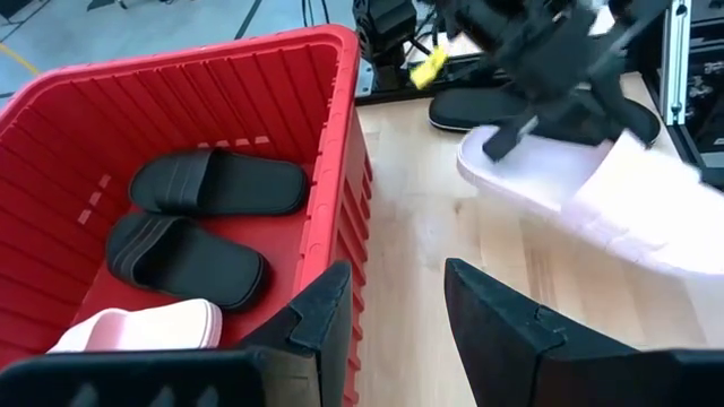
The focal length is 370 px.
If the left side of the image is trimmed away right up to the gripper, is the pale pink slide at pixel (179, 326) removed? yes
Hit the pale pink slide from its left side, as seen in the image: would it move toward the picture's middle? yes
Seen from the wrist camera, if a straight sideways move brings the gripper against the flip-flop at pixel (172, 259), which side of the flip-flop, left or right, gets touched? right
